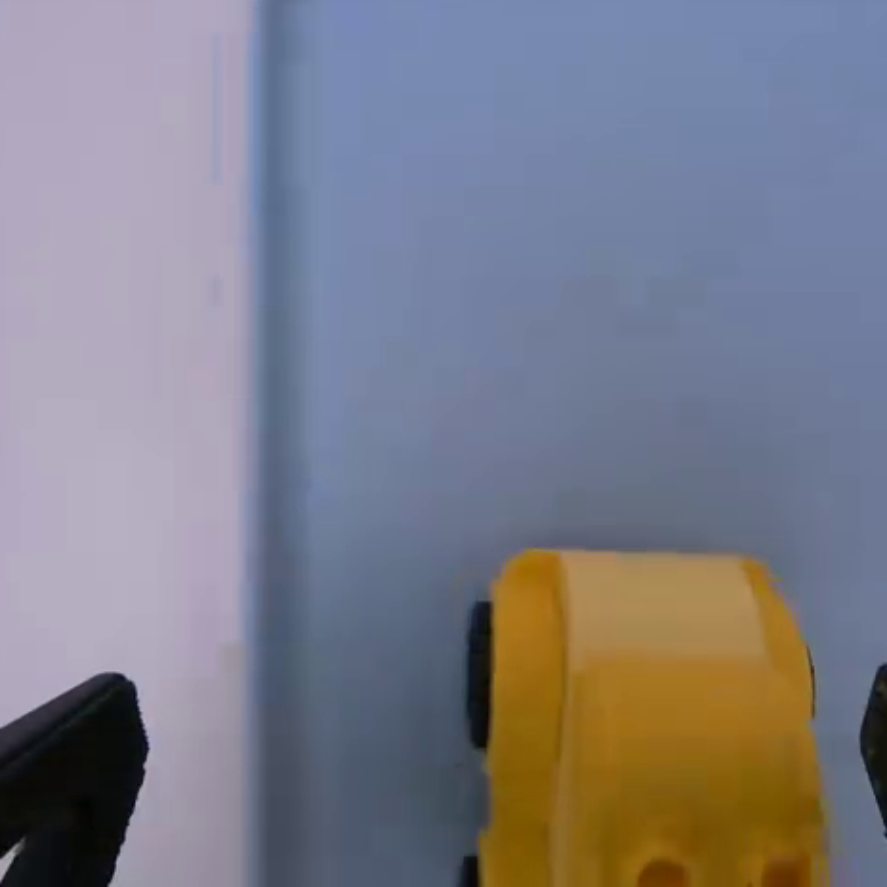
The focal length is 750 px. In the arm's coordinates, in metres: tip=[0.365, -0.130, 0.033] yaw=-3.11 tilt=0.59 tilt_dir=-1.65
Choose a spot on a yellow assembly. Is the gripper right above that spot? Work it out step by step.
Yellow assembly: pixel (643, 691)
Going straight down, the gripper lands at: (490, 676)
Offset right in the picture ≈ 0.021 m
Offset up in the picture ≈ -0.001 m
Picture right, in the arm's axes = (cos(yaw), sin(yaw)) = (cos(-3.11), sin(-3.11)) = (-1.000, -0.032)
Picture up, in the arm's axes = (-sin(yaw), cos(yaw)) = (0.032, -1.000)
Move = offset right × picture right + offset up × picture up = 0.021 × (-1.000, -0.032) + (-0.001) × (0.032, -1.000) = (-0.021, 0.000) m
Goal = tip + move = (0.365, -0.130) + (-0.021, 0.000) = (0.344, -0.130) m
Distance to move = √((-0.021)² + 0.000²) = 0.021 m
Lined up (within 0.02 m)? 0.021 ≥ 0.02, so no
